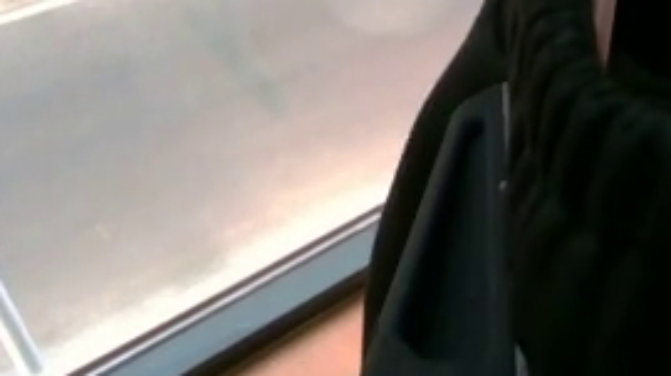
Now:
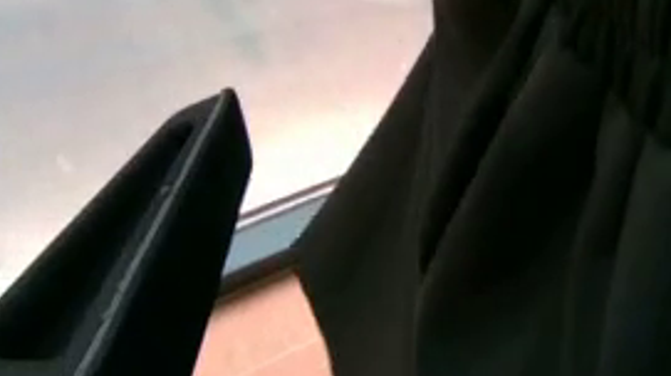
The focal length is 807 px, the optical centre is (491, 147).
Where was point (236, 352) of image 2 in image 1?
out of view
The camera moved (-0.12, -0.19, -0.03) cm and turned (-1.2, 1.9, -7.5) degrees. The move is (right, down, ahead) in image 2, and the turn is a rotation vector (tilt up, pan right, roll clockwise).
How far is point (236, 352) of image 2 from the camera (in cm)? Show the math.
Match in image 1: out of view, so can't triangulate
Depth ≈ 122.6 cm
